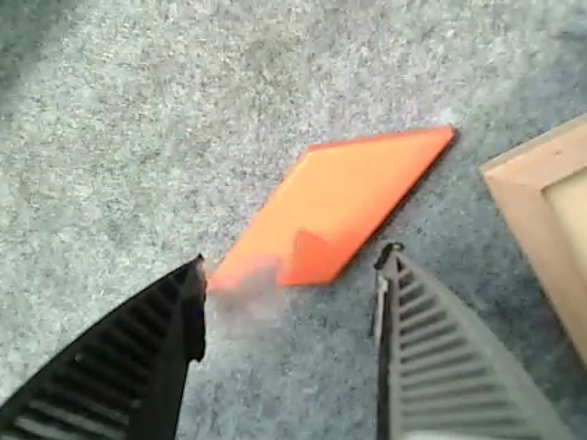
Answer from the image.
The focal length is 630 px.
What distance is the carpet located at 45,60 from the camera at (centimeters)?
About 16.3 cm
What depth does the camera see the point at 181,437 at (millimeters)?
About 191 mm
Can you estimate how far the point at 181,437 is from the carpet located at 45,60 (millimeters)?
About 117 mm
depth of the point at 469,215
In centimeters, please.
About 16.1 cm
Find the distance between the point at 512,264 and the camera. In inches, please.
About 6.4 in
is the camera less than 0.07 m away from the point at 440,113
No
